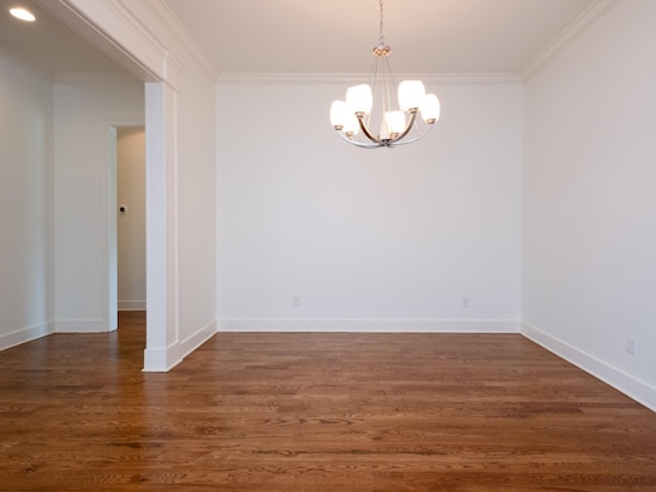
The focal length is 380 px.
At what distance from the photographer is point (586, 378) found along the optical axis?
3006 millimetres

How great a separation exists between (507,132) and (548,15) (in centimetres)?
142

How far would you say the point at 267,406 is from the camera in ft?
8.33

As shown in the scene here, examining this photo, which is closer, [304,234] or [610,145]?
[610,145]

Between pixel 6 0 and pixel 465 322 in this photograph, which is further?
pixel 465 322

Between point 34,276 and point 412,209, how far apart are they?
4303mm

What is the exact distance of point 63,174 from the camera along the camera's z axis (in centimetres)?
444

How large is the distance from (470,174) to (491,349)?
6.53ft

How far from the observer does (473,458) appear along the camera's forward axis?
1939mm

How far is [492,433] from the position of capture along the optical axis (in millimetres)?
2172

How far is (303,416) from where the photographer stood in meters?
2.39

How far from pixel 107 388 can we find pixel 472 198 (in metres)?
4.05

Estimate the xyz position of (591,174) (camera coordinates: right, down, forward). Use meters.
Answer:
(2.20, -0.60, 3.11)

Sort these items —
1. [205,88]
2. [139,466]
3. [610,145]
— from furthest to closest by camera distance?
[205,88]
[610,145]
[139,466]

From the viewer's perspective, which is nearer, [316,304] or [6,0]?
[6,0]

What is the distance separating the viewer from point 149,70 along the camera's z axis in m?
2.98

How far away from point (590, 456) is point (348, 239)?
2.98 meters

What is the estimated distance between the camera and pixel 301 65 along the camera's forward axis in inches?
161

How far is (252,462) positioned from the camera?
6.33 ft

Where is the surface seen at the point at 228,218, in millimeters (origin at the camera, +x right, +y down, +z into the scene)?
(-1177, -329, 4476)

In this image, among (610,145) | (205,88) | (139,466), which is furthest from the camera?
(205,88)

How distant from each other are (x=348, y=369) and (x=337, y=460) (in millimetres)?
1284

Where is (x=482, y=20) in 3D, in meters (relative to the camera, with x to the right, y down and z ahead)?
(1.33, -1.93, 3.18)
